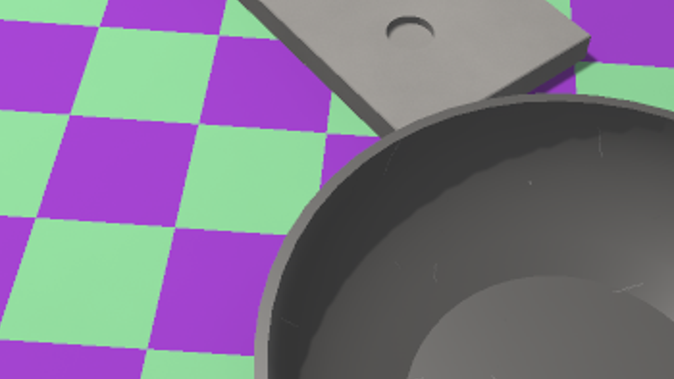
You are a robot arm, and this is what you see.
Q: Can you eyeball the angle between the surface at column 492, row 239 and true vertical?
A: 57°
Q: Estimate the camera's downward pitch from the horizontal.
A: 52°
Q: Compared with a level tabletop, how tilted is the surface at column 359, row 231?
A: 55°
